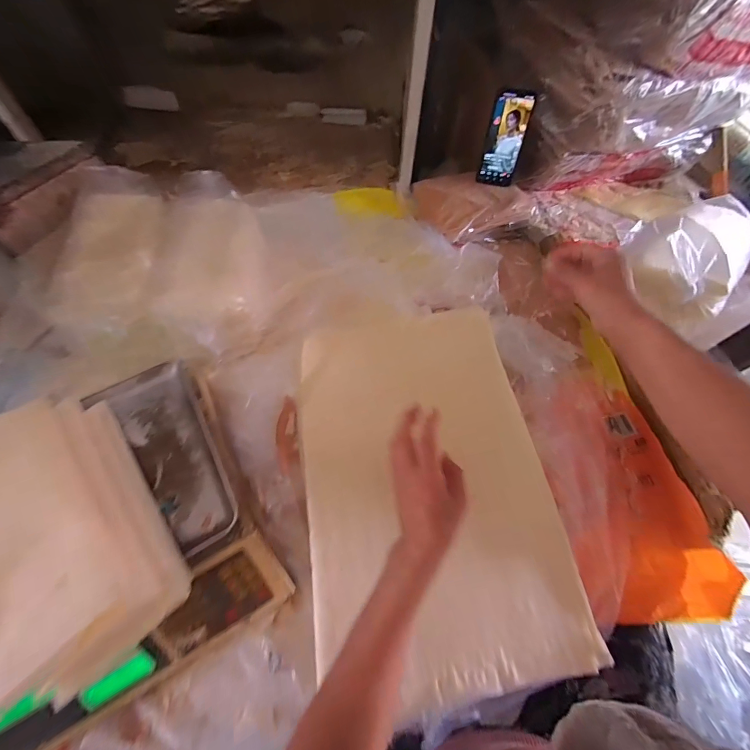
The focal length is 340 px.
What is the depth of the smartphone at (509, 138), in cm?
68.6
